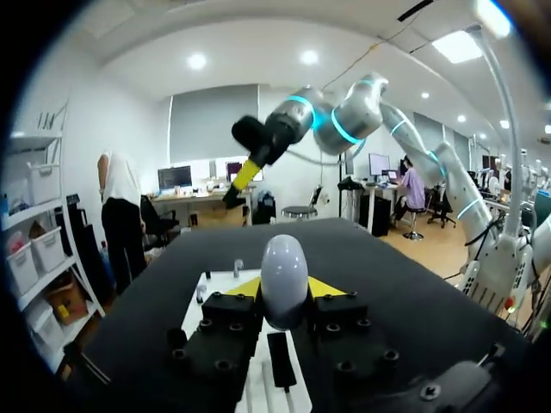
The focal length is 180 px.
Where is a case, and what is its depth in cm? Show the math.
Location: (284, 268)
Edge pixels: (261, 283), (308, 281)
Size in pixels = √((308 − 261)² + (283 − 281)²) = 47 px
Actual size ≈ 2.6 cm
Depth = focal length × actual size ÷ size in pixels = 180 × 2.6 ÷ 47 = 10.0 cm
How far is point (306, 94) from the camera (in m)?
0.391
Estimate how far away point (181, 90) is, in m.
2.211
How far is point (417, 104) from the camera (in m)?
2.513
